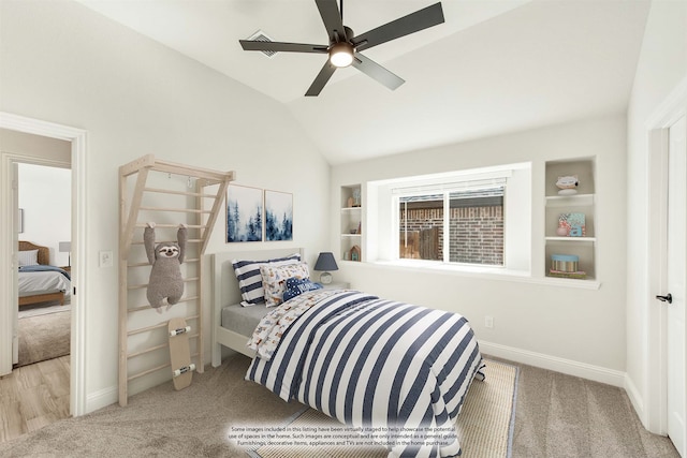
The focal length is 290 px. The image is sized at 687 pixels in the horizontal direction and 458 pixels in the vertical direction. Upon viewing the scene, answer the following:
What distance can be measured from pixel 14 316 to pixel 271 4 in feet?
11.7

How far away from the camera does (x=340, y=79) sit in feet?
10.0

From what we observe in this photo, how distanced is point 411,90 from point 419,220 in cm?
187

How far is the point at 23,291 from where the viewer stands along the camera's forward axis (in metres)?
4.46

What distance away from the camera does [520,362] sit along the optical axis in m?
2.94

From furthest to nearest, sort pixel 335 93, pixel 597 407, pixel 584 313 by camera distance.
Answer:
pixel 335 93 → pixel 584 313 → pixel 597 407

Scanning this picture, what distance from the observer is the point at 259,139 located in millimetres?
3357

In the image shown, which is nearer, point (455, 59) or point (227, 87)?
point (455, 59)

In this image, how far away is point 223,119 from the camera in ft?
9.84

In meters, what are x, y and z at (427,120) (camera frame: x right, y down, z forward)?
(0.91, -1.17, 3.16)

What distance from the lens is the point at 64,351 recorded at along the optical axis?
3.16m

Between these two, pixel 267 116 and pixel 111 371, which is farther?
pixel 267 116

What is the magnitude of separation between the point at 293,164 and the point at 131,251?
81.0 inches

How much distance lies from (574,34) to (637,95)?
0.69 metres

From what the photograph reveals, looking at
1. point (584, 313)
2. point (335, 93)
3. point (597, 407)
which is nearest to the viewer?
point (597, 407)

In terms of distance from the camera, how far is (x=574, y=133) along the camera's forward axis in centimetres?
270

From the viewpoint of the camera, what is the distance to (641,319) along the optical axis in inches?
82.6

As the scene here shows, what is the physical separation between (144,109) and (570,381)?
4.33 m

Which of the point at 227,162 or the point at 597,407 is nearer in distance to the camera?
the point at 597,407

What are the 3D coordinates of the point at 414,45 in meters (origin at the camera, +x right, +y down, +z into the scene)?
(0.61, -1.56, 2.49)

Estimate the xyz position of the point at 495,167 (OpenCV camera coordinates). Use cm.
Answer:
(164, -66, 316)

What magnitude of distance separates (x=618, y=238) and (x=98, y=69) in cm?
439

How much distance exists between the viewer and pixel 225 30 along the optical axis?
2.32 m
